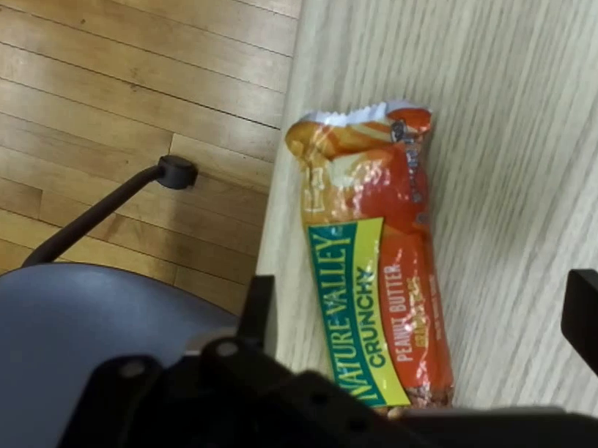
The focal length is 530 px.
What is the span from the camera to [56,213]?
999mm

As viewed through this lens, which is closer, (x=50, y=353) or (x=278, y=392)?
(x=278, y=392)

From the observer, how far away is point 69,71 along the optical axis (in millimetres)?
926

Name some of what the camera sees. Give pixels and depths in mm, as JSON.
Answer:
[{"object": "dark chair", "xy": [50, 320], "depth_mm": 529}]

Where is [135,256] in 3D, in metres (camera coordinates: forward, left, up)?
(1.003, 0.303, -0.061)

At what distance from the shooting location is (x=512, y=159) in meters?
0.177

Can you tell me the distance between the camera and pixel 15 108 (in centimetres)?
95.6

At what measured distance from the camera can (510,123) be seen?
0.175 m

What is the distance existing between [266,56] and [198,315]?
0.510 m

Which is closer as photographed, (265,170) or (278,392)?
(278,392)

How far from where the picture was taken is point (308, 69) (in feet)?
0.586

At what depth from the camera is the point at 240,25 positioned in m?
0.869

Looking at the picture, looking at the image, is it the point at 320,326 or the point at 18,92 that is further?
the point at 18,92

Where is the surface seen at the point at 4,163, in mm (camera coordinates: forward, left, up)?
(985, 528, 108)

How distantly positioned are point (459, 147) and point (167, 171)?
2.522ft

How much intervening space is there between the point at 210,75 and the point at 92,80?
20.5 cm

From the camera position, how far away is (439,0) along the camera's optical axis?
16.8cm

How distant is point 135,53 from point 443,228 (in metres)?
0.834
